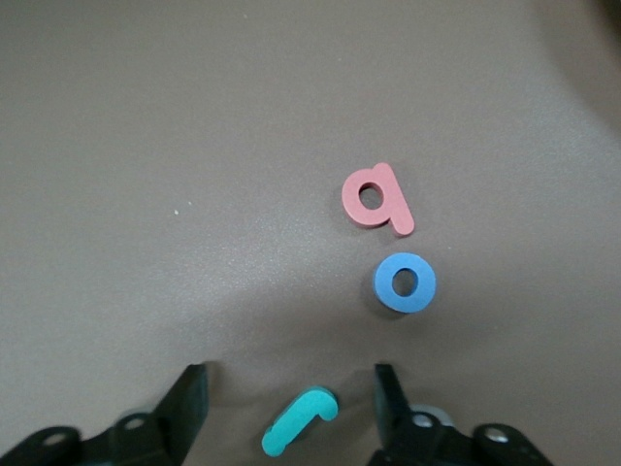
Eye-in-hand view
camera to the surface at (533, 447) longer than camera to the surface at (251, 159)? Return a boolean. false
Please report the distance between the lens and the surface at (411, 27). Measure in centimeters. approximately 18.0 centimetres
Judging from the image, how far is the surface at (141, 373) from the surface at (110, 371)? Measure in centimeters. approximately 1.3 centimetres
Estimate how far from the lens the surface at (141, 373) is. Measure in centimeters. approximately 15.7 centimetres
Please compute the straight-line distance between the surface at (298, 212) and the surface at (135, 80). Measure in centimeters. approximately 10.1 centimetres
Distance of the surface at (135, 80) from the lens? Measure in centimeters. approximately 17.7 centimetres
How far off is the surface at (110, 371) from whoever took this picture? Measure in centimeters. approximately 15.7 centimetres
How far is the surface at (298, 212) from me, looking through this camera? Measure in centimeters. approximately 16.7 centimetres
